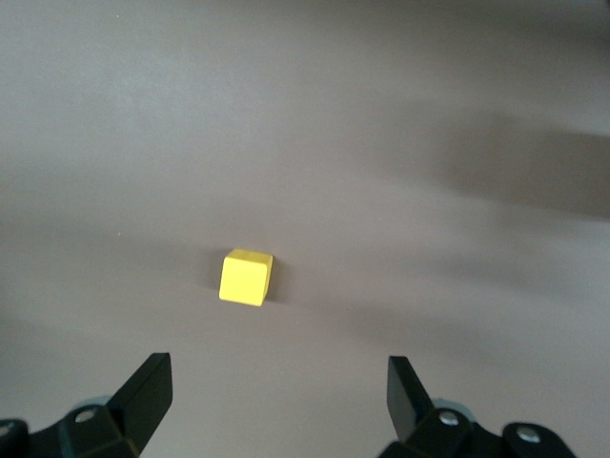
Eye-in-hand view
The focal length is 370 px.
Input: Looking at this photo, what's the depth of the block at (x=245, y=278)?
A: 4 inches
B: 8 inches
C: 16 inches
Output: C
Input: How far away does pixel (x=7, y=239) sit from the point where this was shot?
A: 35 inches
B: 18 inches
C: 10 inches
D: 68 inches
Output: B
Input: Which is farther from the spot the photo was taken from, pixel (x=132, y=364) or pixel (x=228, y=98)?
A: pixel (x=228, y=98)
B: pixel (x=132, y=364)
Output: B
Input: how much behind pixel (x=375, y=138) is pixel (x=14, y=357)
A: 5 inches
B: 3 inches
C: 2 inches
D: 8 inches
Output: B
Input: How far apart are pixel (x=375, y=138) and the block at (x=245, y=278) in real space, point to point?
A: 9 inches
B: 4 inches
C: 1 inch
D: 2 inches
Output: A
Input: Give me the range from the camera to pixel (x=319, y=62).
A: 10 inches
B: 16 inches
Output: B
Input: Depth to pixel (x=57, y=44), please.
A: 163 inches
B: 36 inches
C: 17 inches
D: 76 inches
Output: C
